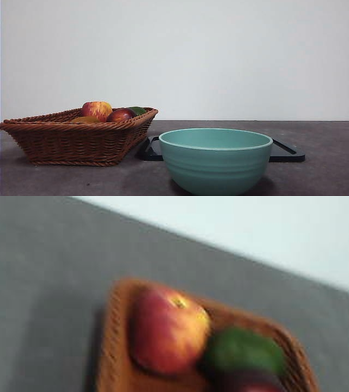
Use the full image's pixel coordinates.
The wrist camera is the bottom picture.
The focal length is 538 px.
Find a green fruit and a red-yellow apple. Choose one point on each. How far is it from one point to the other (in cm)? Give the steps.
Green fruit: pixel (242, 350), depth ≈ 48.4 cm
Red-yellow apple: pixel (168, 329), depth ≈ 45.0 cm
Gap in the image plane ≈ 7.1 cm
Depth gap = 48.4 − 45.0 = 3.4 cm
Total distance = √(gap in the image plane² + depth gap²) = √(7.1² + 3.4²) = 7.9 cm
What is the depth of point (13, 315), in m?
0.498
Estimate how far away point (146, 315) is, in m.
0.459
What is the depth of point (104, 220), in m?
0.743
